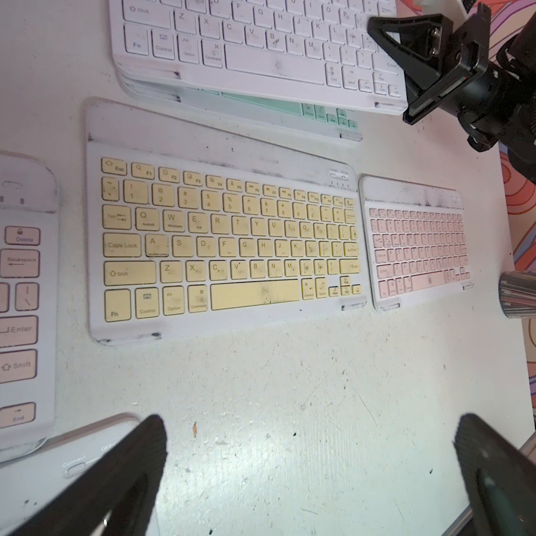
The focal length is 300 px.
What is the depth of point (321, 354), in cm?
28.8
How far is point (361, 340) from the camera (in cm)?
32.4
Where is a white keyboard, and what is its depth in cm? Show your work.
Position in the image: (298, 51)
Edges: (113, 56), (388, 56)
Apparent size = 388 - 113 = 275 px
True size ≈ 23.6 cm
Depth = focal length × true size / apparent size = 300 × 23.6 / 275 = 25.7 cm
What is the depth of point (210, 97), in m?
0.242
